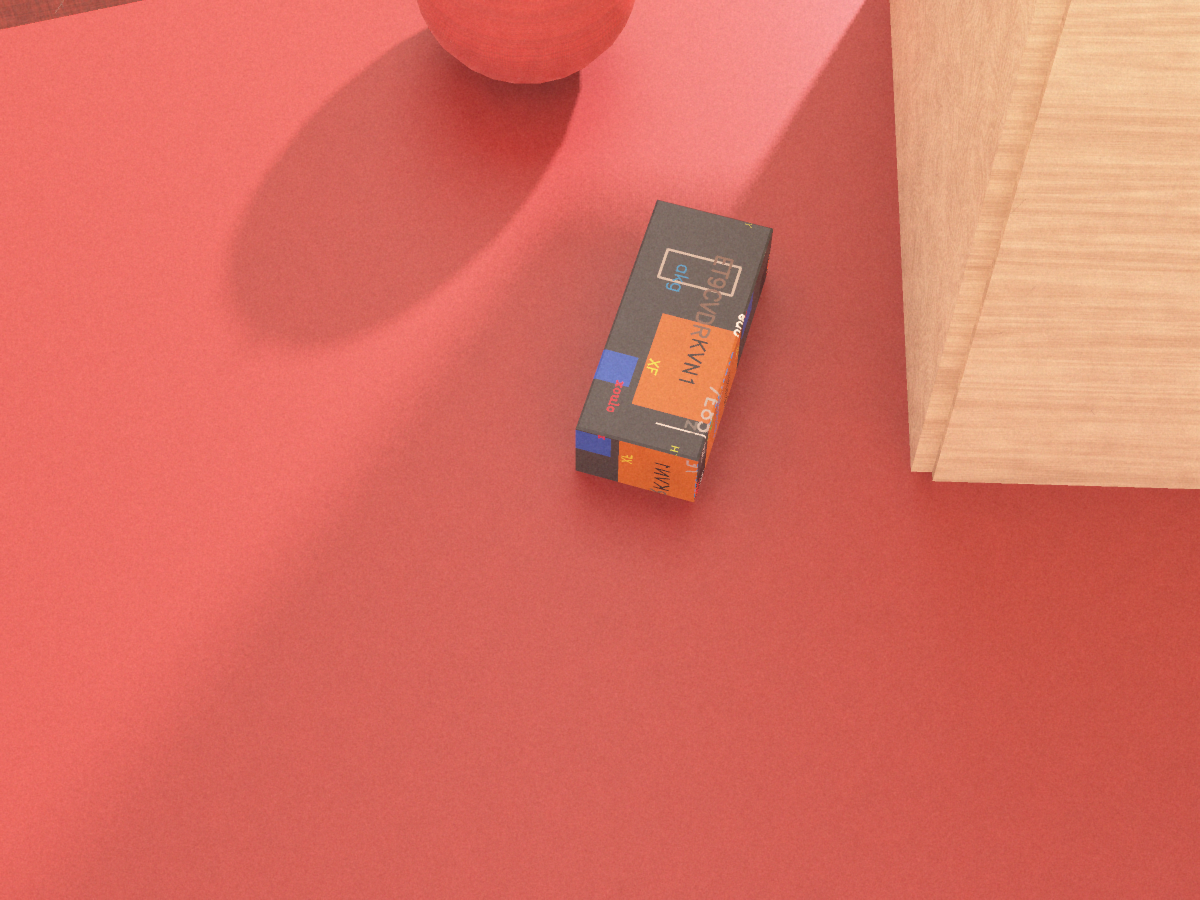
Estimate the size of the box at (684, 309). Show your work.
Physical size ≈ 10.1 cm
Edge pixels: (629, 484), (715, 214)
Apparent size = √((715 − 629)² + (484 − 214)²) = 283 px
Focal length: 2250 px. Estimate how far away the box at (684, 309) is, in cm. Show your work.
Distance from the camera = focal length × physical size ÷ apparent size = 2250 × 10.1 ÷ 283 = 80.3 cm
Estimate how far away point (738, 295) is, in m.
0.766
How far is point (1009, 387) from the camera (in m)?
0.711
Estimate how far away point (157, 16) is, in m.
0.862
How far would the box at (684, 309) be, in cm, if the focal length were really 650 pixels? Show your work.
Distance from the camera = focal length × physical size ÷ apparent size = 650 × 10.1 ÷ 283 = 23.2 cm
